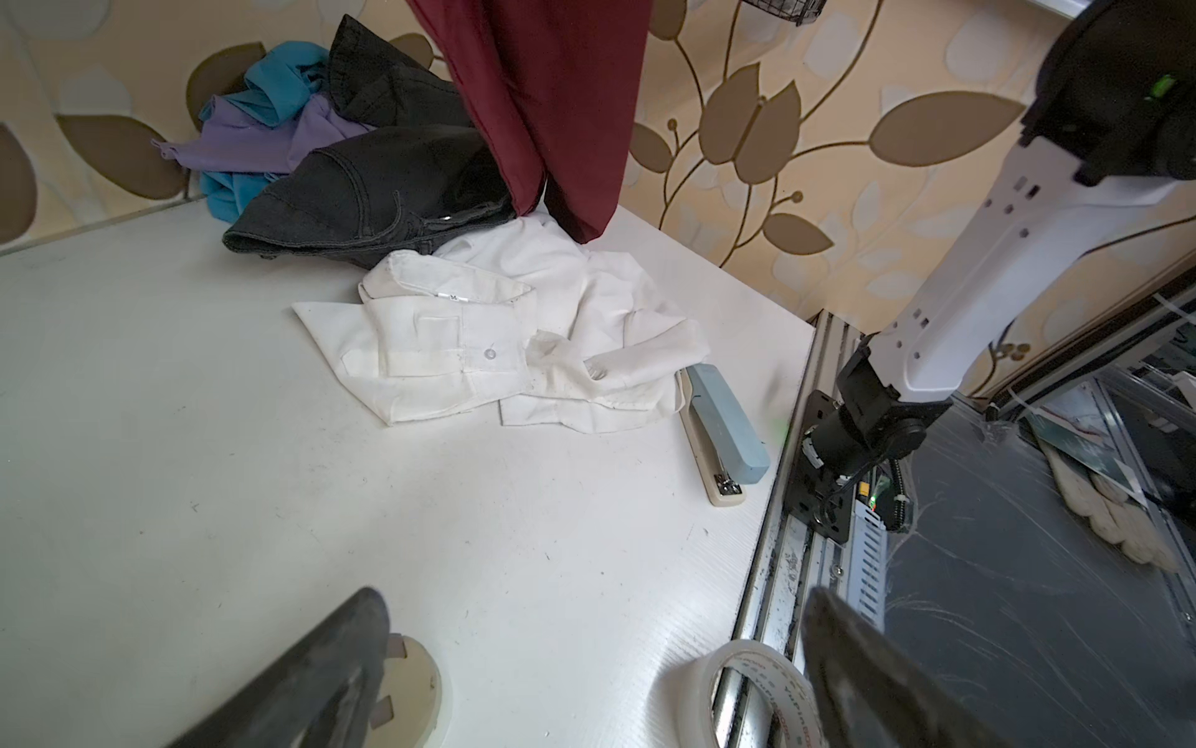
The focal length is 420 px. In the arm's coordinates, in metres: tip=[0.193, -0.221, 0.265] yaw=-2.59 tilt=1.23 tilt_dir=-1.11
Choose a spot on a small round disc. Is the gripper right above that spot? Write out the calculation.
Small round disc: at (415, 692)
Spot straight below the gripper: (494, 730)
Gap right in the picture ≈ -0.045 m
Gap up in the picture ≈ 0.003 m
Picture right, in the arm's axes = (cos(yaw), sin(yaw)) = (cos(-2.59), sin(-2.59)) = (-0.852, -0.524)
Picture up, in the arm's axes = (-sin(yaw), cos(yaw)) = (0.524, -0.852)
Move = gap right × picture right + gap up × picture up = -0.045 × (-0.852, -0.524) + 0.003 × (0.524, -0.852) = (0.040, 0.021) m
Target = tip + move = (0.193, -0.221) + (0.040, 0.021) = (0.233, -0.200) m
Distance to move = √(0.040² + 0.021²) = 0.045 m
Lined up (within 0.02 m)? 0.045 ≥ 0.02, so no
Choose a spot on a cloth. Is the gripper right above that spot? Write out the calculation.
Cloth: at (550, 97)
Spot straight below the gripper: (494, 730)
Gap right in the picture ≈ -0.033 m (measured in the arm's xy plane; from this camera angle, the point appears right of the landing spot)
Gap up in the picture ≈ 0.406 m
Picture right, in the arm's axes = (cos(yaw), sin(yaw)) = (cos(-2.59), sin(-2.59)) = (-0.852, -0.524)
Picture up, in the arm's axes = (-sin(yaw), cos(yaw)) = (0.524, -0.852)
Move = gap right × picture right + gap up × picture up = -0.033 × (-0.852, -0.524) + 0.406 × (0.524, -0.852) = (0.241, -0.329) m
Target = tip + move = (0.193, -0.221) + (0.241, -0.329) = (0.434, -0.550) m
Distance to move = √(0.241² + (-0.329)²) = 0.408 m
Lined up (within 0.02 m)? 0.408 ≥ 0.02, so no
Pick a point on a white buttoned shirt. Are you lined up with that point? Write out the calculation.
White buttoned shirt: at (505, 343)
Spot straight below the gripper: (494, 730)
Gap right in the picture ≈ -0.038 m (measured in the arm's xy plane; from this camera angle, the point appears right of the landing spot)
Gap up in the picture ≈ 0.301 m
Picture right, in the arm's axes = (cos(yaw), sin(yaw)) = (cos(-2.59), sin(-2.59)) = (-0.852, -0.524)
Picture up, in the arm's axes = (-sin(yaw), cos(yaw)) = (0.524, -0.852)
Move = gap right × picture right + gap up × picture up = -0.038 × (-0.852, -0.524) + 0.301 × (0.524, -0.852) = (0.190, -0.237) m
Target = tip + move = (0.193, -0.221) + (0.190, -0.237) = (0.383, -0.458) m
Distance to move = √(0.190² + (-0.237)²) = 0.304 m
Lined up (within 0.02 m)? 0.304 ≥ 0.02, so no
